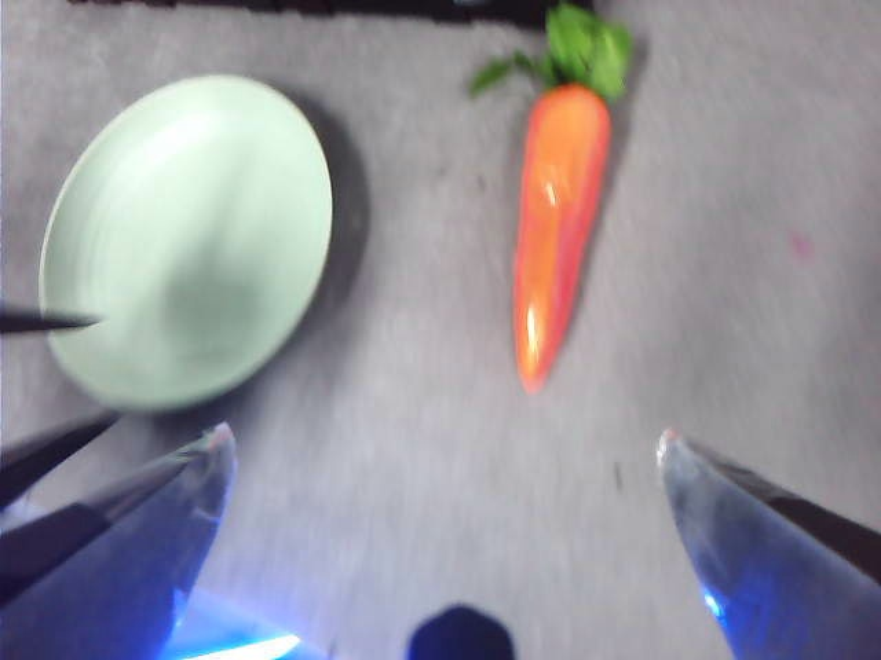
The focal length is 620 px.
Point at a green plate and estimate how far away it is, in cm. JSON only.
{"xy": [187, 234], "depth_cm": 38.8}
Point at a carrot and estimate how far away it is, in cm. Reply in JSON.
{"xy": [582, 69], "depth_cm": 30.8}
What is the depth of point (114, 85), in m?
0.436
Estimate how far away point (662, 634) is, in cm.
26.8
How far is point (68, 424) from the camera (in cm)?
38.0
